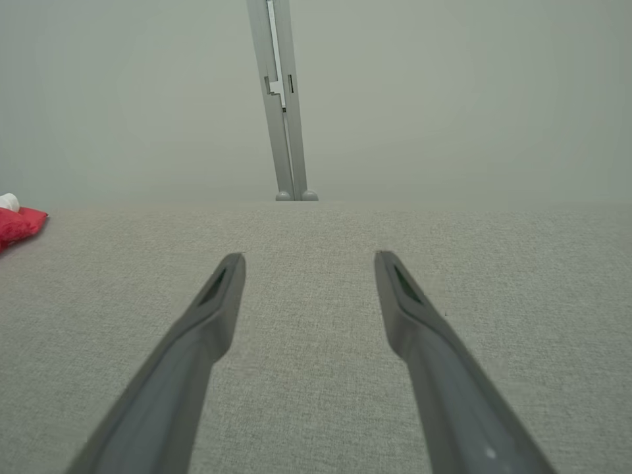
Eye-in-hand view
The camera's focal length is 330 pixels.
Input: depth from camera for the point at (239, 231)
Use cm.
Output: Around 39.1 cm.
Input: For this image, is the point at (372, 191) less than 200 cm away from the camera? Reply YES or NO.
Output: YES
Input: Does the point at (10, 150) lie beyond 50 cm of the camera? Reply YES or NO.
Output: YES
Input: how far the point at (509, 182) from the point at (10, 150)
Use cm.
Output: About 129.7 cm, straight-line.
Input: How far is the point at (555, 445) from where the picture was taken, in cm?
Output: Roughly 17.6 cm from the viewpoint.
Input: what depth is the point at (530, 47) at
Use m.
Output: I'd estimate 0.591 m.
